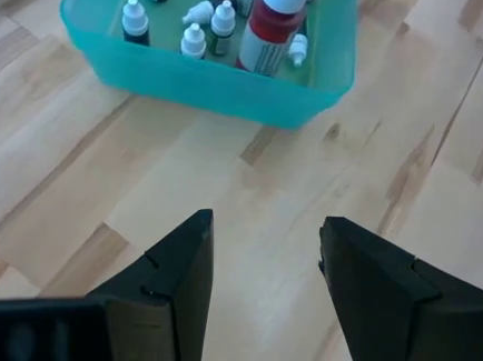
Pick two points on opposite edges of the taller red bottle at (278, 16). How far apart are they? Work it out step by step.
Actual span ≈ 3.1 cm
Edges: (253, 7), (299, 24)
Span in pixels = √((299 − 253)² + (24 − 7)²) = 49 px
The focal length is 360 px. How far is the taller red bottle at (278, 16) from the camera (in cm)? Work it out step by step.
Depth = focal length × actual span / span in pixels = 360 × 3.1 / 49 = 22.8 cm
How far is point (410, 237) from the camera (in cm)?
27.3
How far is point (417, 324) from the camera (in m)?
0.062
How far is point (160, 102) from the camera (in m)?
0.275
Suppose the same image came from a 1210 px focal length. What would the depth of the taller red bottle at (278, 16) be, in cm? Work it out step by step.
Depth = focal length × actual span / span in pixels = 1210 × 3.1 / 49 = 76.6 cm
